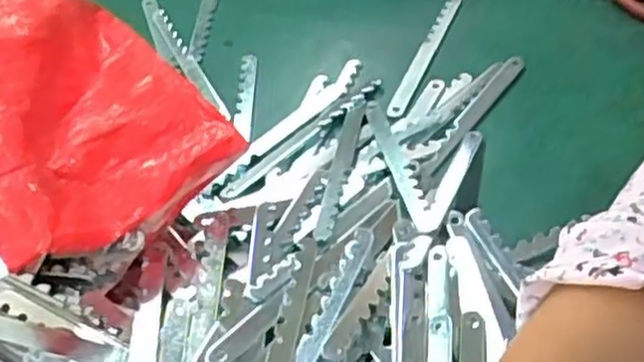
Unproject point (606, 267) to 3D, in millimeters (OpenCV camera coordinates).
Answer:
(108, 33, 279)

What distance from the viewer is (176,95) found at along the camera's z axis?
0.437 m

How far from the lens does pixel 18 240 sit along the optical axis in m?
0.377

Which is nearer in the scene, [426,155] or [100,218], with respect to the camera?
[100,218]

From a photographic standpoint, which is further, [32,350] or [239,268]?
[239,268]

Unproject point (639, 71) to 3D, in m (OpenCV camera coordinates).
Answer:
(0.227, -0.079, 0.518)

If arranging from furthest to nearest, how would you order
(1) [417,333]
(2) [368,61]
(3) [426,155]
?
(2) [368,61] > (3) [426,155] > (1) [417,333]

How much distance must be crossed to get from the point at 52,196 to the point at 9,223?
2.3 centimetres

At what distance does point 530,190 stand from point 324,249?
140 mm

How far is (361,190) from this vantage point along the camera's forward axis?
1.555 ft

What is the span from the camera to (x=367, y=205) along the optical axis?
1.518 ft

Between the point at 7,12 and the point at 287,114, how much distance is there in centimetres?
19.8

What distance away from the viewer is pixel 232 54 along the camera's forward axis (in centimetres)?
59.1

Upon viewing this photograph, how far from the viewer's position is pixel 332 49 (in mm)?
580

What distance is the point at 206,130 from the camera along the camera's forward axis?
1.412 ft

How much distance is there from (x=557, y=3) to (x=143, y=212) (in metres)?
0.367

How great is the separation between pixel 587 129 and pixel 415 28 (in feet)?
0.539

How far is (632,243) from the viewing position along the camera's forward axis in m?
0.288

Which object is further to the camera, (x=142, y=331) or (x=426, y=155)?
(x=426, y=155)

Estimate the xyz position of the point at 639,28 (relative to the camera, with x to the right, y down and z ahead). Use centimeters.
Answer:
(23.9, -11.5, 54.3)

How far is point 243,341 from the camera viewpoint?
1.296 feet

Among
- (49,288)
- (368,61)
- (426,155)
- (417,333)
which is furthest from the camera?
(368,61)

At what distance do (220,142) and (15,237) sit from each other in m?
0.110
